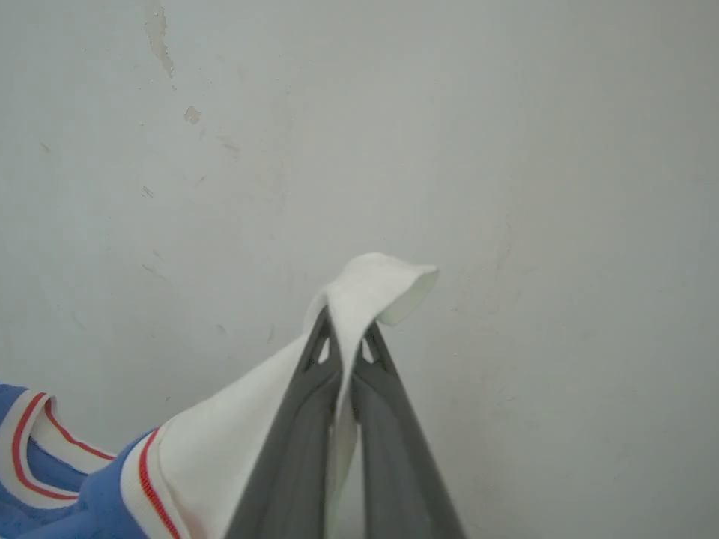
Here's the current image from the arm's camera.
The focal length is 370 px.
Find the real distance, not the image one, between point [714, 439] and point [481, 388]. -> 30 cm
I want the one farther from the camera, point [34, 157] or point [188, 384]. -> point [188, 384]
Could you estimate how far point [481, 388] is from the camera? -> 44 cm
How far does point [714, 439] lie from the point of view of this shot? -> 44 cm
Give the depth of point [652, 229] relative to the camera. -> 36 cm
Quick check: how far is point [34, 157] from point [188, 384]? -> 32 cm
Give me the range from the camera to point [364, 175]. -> 37 cm
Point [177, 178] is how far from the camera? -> 39 cm
